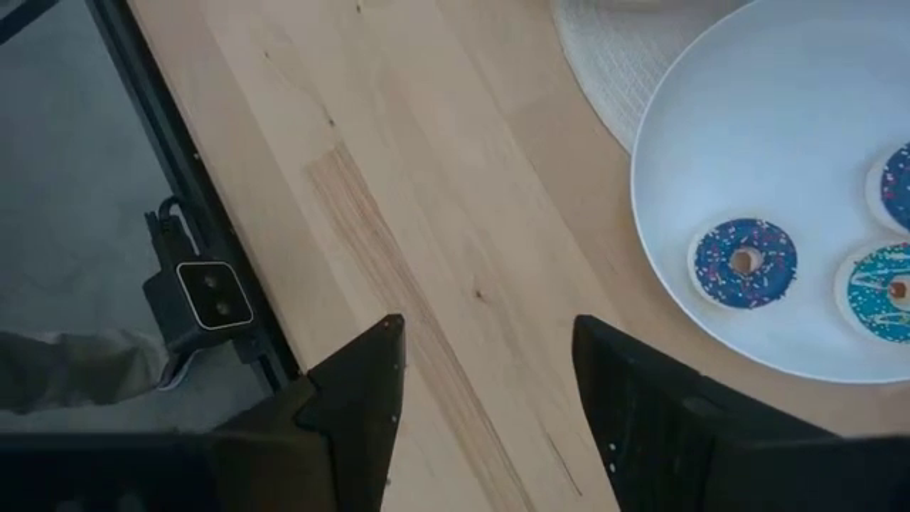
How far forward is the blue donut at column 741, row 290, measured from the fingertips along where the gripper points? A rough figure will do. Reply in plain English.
Looks like 111 millimetres.
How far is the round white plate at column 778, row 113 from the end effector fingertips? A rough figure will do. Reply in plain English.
approx 231 millimetres
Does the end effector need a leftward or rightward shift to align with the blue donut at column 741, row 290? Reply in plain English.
My answer: right.
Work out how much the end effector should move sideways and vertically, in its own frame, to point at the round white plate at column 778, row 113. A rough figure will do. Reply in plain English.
Move 162 millimetres to the right and 41 millimetres up.
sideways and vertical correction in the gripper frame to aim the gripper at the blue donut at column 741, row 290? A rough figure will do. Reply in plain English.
The in-plane displacement from the gripper axis to the blue donut at column 741, row 290 amounts to 132 millimetres to the right and 41 millimetres down.
